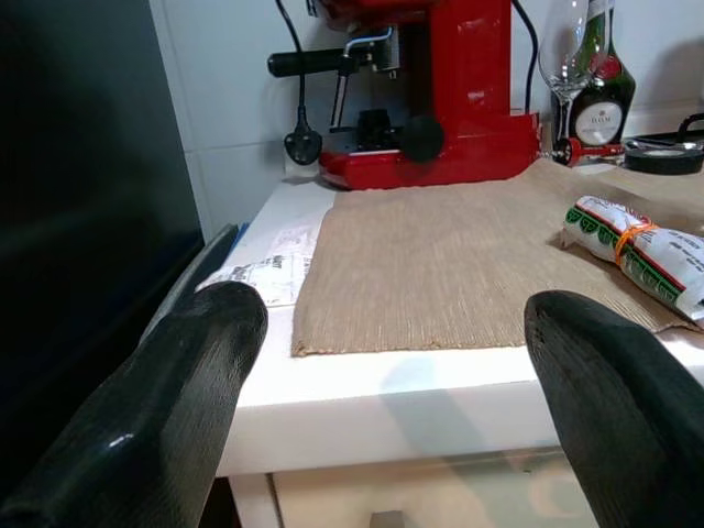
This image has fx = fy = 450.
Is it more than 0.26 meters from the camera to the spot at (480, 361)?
nope
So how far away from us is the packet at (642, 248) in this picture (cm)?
21.7
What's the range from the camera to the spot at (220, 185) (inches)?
27.1
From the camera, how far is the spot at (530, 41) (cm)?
57.5
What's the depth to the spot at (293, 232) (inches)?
14.8
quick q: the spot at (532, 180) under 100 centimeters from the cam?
yep
